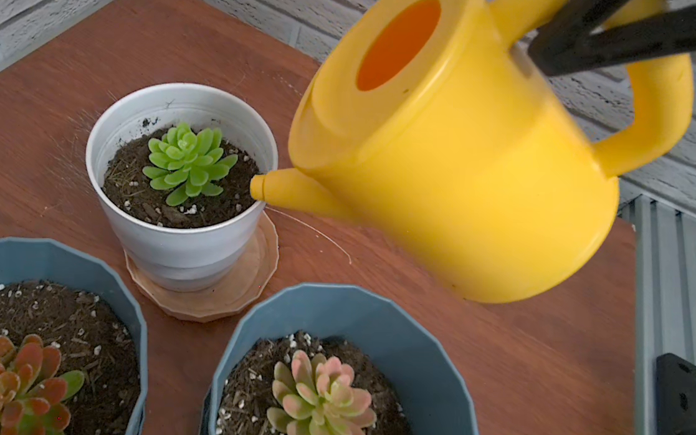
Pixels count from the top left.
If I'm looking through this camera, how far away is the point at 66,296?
About 8.9 inches.
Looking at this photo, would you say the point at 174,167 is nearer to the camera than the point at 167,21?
Yes.
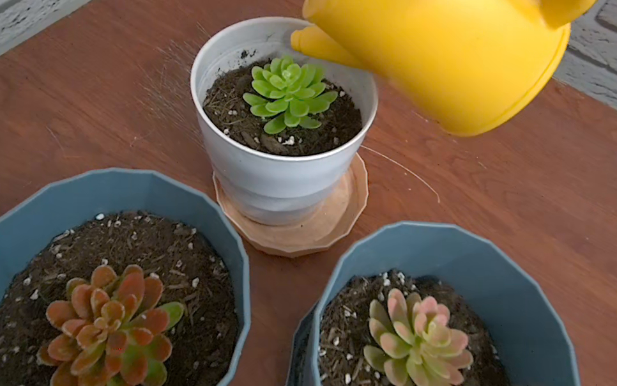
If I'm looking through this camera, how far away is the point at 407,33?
About 8.3 inches.
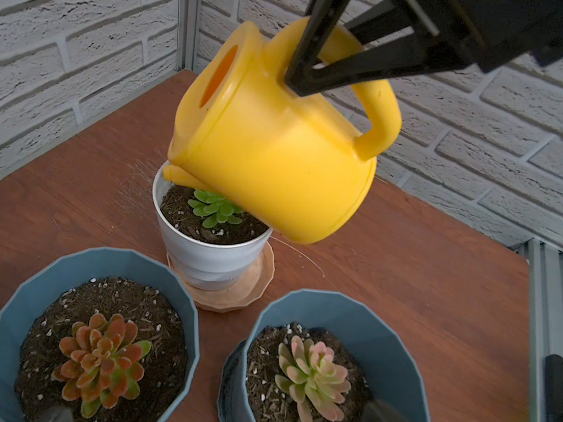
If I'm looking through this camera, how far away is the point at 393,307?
About 17.7 inches.
